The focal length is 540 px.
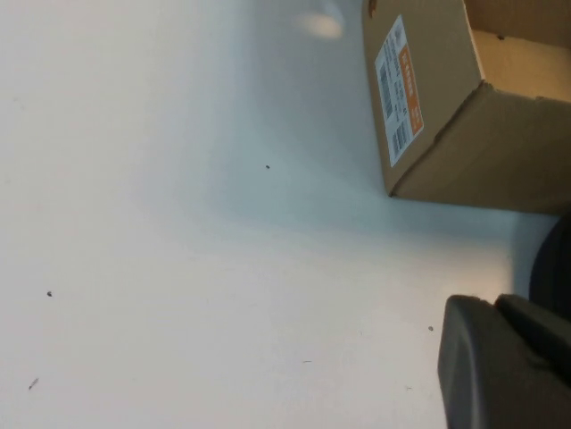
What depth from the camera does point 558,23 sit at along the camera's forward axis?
0.53 metres

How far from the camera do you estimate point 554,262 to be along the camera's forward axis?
1.331 ft

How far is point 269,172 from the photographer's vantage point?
1.297 ft

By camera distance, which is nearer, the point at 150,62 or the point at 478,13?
the point at 150,62

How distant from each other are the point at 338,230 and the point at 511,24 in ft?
1.01

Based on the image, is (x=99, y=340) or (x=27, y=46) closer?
(x=99, y=340)

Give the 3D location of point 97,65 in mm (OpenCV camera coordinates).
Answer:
(-135, -118, 401)

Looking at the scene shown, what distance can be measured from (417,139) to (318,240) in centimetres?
9.6

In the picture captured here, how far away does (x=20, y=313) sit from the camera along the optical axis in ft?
1.01

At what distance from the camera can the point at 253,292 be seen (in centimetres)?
34.8

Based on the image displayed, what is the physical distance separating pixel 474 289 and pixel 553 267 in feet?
0.21

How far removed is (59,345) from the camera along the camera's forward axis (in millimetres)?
304

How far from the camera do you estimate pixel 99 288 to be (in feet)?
1.06

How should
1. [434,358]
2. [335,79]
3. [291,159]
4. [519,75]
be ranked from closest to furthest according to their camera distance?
[434,358] → [291,159] → [335,79] → [519,75]

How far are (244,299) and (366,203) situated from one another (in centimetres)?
12.4

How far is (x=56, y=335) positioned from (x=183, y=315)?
71mm

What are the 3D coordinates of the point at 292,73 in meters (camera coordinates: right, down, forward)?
(0.008, -0.126, 0.447)

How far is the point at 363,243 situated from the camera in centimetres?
38.7

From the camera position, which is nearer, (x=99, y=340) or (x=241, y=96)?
(x=99, y=340)

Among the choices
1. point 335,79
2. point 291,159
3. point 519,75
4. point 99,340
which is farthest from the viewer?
point 519,75

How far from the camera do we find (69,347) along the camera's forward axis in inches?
12.01

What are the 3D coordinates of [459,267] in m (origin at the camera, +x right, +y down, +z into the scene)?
(0.129, 0.030, 0.398)

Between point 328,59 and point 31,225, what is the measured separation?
10.80 inches
